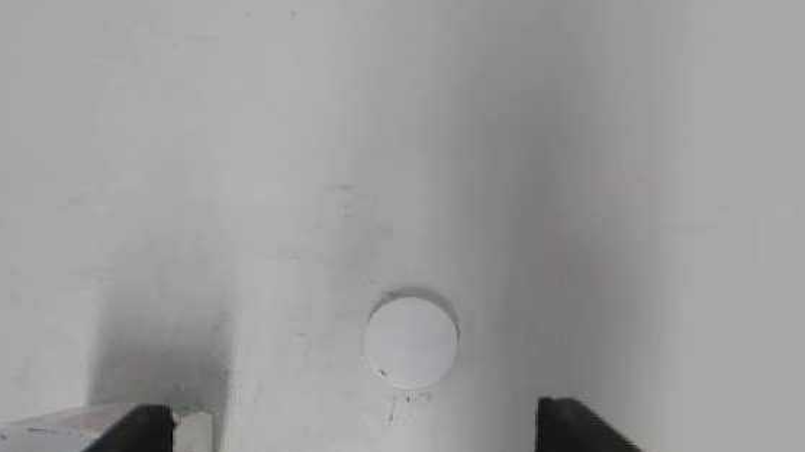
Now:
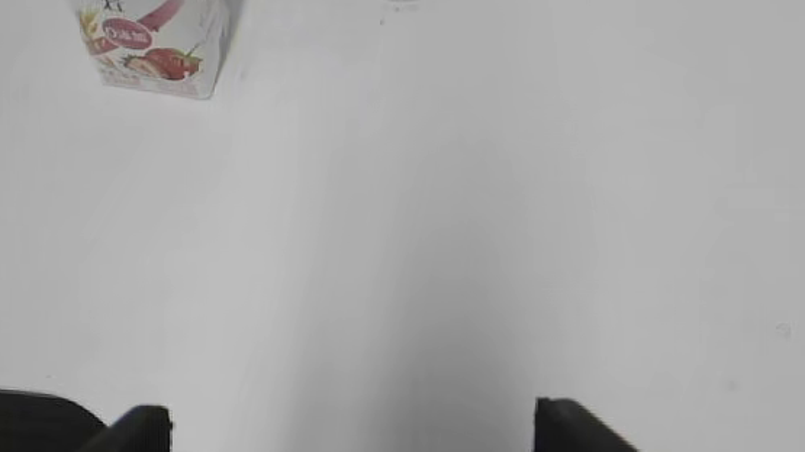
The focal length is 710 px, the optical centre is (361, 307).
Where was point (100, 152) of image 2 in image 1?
out of view
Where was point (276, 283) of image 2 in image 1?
out of view
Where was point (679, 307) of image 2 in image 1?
out of view
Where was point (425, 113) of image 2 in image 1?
out of view
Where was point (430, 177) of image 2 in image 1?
out of view
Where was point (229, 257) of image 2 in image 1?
out of view
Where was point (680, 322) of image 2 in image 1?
out of view
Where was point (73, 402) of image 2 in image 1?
out of view
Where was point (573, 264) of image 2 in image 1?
out of view
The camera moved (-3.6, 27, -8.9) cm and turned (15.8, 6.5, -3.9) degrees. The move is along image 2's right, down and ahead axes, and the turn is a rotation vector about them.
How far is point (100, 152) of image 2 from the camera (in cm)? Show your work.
In image 1: out of view, so can't triangulate
Depth by eye ≈ 34.0 cm
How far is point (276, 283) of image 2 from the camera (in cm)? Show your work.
In image 1: out of view, so can't triangulate
Depth by eye ≈ 32.6 cm
